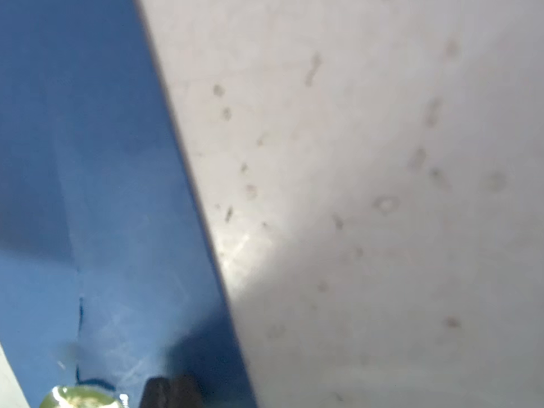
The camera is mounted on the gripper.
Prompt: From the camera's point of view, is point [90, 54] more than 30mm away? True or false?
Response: true

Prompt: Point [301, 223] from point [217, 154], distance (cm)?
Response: 1.8cm

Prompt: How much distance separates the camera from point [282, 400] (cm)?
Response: 8.7cm

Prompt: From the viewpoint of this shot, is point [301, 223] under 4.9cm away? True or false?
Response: false

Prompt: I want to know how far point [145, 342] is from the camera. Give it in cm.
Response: 9.6cm

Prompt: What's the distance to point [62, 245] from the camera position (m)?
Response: 0.093m

